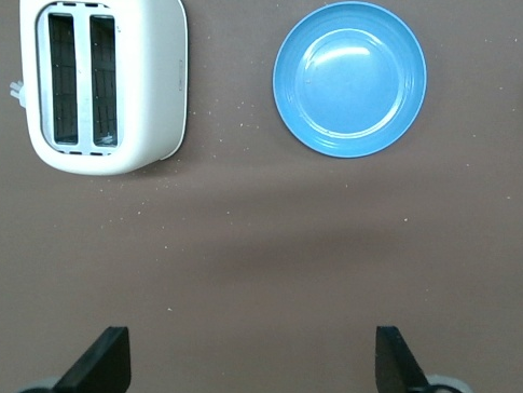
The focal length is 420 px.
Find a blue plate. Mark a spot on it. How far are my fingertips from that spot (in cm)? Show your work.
Where the fingertips would meet: pixel (254, 335), depth ≈ 16.4 cm
Blue plate: pixel (349, 65), depth ≈ 55.4 cm
Ahead = object depth - fingertip depth = 55.4 - 16.4 = 39.0 cm
Right of the fingertips ≈ 10.2 cm
Down from the fingertips ≈ -21.1 cm
Straight-line distance = sqrt(ahead^2 + right^2 + down^2) = sqrt(39.0^2 + 10.2^2 + (-21.1)^2) = 45.5 cm
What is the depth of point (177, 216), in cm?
61.0
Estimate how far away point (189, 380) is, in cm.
66.5
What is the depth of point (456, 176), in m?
0.587
